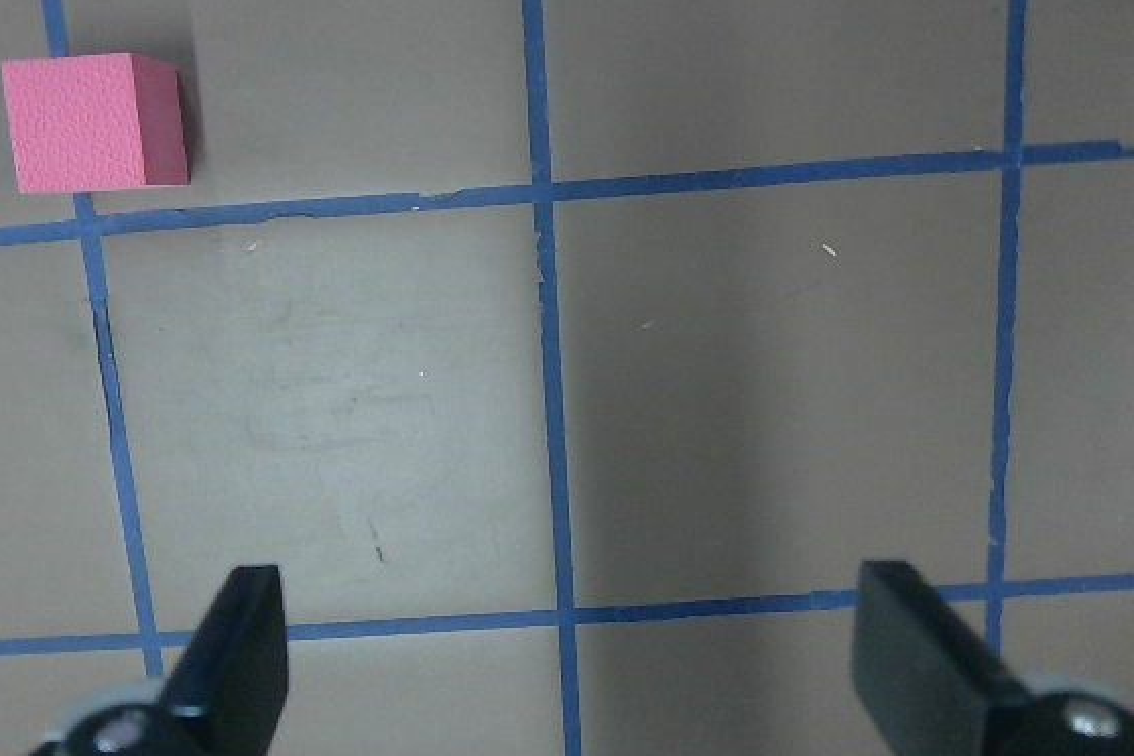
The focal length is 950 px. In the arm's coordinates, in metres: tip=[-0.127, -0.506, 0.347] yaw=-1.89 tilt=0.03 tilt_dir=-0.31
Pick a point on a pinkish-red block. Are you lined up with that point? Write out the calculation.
Pinkish-red block: at (92, 116)
Where the gripper would land: (537, 300)
Gap right in the image ≈ -0.203 m
Gap up in the image ≈ 0.094 m
Image right, in the arm's axes = (cos(yaw), sin(yaw)) = (cos(-1.89), sin(-1.89)) = (-0.314, -0.949)
Image up, in the arm's axes = (-sin(yaw), cos(yaw)) = (0.949, -0.314)
Move = gap right × image right + gap up × image up = -0.203 × (-0.314, -0.949) + 0.094 × (0.949, -0.314) = (0.153, 0.163) m
New position = tip + move = (-0.127, -0.506) + (0.153, 0.163) = (0.026, -0.343) m
Length of the move = √(0.153² + 0.163²) = 0.224 m
Lined up (within 0.02 m)? 0.224 ≥ 0.02, so no
